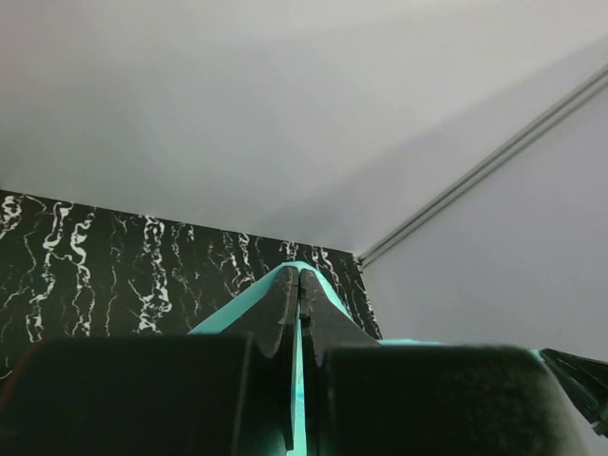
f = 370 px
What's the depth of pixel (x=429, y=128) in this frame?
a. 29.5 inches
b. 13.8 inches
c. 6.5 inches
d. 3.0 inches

a

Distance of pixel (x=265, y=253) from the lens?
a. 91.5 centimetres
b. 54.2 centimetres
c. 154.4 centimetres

a

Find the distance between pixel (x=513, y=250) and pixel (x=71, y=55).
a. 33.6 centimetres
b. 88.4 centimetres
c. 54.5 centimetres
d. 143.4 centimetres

b

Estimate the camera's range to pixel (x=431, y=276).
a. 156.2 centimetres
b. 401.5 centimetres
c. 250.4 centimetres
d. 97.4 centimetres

d

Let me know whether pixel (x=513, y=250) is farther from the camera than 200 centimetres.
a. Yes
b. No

b

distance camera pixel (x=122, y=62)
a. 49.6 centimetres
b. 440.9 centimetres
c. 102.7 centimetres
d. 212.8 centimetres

a

